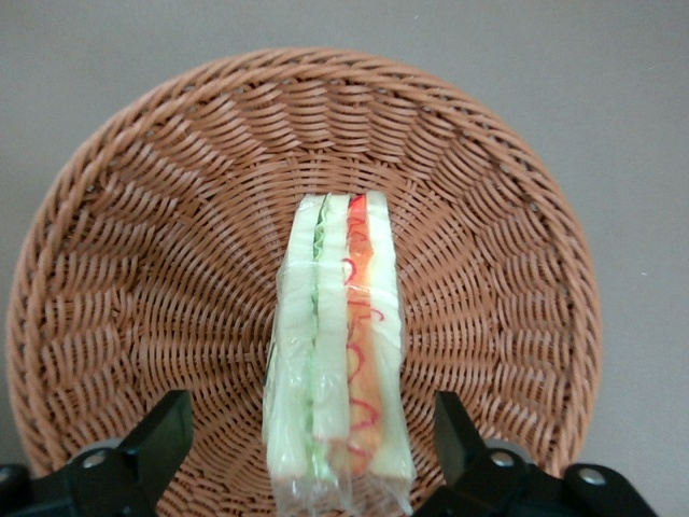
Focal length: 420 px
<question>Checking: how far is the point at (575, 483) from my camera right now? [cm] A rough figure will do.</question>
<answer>9 cm.</answer>
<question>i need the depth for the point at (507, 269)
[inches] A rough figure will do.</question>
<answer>9 in.</answer>
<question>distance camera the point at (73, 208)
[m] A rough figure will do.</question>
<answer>0.20 m.</answer>
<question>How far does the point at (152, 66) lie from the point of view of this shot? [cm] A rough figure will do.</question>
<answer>25 cm.</answer>
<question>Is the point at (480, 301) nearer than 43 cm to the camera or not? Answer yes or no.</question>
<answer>Yes.</answer>
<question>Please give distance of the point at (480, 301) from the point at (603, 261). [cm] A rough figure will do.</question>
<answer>9 cm.</answer>
